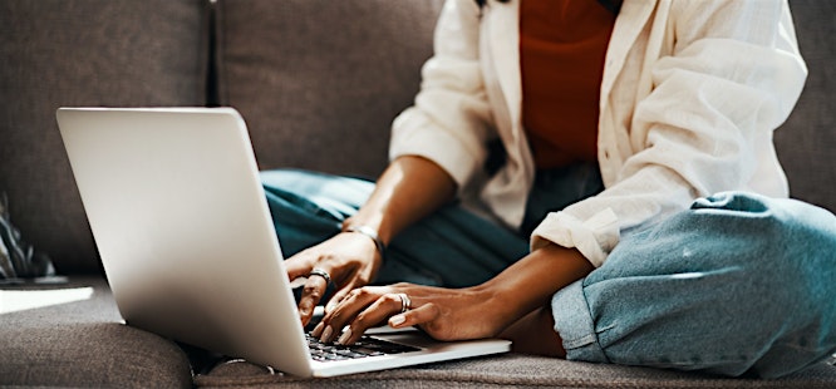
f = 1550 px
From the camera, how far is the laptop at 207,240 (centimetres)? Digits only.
124.3
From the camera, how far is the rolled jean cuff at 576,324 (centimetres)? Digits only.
135.6
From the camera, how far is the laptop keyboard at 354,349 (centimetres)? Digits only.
131.1
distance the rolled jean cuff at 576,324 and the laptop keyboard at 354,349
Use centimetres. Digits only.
19.9
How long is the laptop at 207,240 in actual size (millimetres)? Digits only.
342
